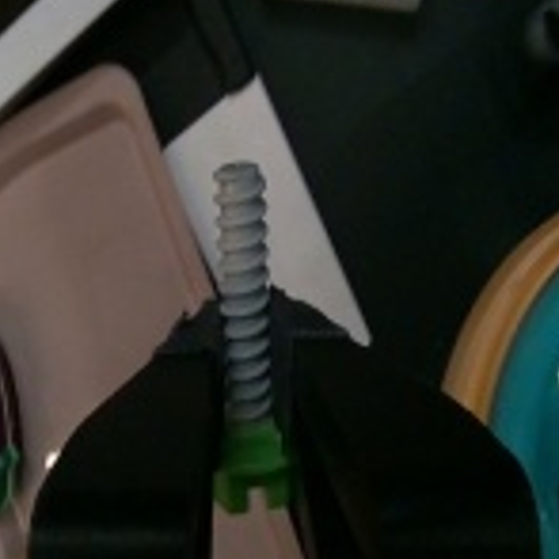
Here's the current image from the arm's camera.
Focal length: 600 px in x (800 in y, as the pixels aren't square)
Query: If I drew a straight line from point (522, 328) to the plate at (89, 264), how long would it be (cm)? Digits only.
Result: 20.8
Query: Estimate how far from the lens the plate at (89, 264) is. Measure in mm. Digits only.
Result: 287
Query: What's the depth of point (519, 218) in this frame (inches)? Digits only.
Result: 10.2
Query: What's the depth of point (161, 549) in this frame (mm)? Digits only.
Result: 70
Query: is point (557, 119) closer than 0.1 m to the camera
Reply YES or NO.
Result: NO.
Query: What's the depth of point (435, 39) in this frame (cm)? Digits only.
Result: 26.1
